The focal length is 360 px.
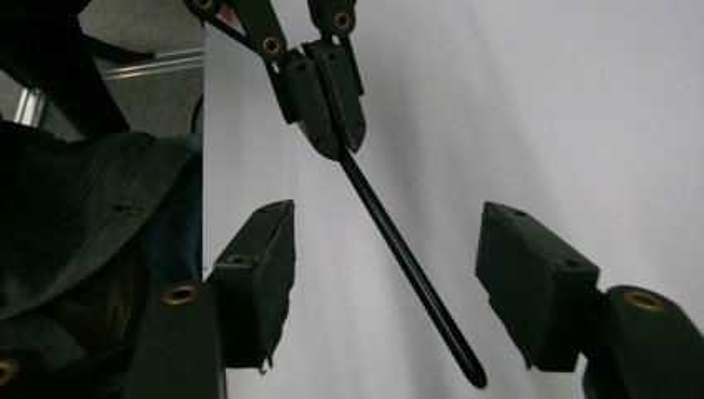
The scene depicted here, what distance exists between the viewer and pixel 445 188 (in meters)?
0.232

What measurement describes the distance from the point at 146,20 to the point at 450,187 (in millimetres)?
1373

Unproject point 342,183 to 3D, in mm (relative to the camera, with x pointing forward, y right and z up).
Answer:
(238, -6, 10)

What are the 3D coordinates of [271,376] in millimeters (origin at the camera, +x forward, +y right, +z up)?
(193, -43, -95)

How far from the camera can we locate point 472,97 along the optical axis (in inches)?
10.30

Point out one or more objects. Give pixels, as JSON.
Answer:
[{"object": "thin black rod", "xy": [409, 265]}]

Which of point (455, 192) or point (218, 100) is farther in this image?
point (218, 100)

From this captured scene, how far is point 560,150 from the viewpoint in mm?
239

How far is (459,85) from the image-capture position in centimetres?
26.7

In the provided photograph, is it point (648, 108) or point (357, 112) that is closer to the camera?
point (357, 112)

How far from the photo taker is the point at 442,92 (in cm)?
26.5

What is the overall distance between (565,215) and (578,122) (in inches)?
2.90

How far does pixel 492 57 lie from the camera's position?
0.908 ft

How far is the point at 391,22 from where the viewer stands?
29.9cm

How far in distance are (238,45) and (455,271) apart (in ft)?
0.808

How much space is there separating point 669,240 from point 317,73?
0.735ft

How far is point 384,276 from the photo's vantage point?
0.211 meters

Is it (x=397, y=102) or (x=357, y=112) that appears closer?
(x=357, y=112)
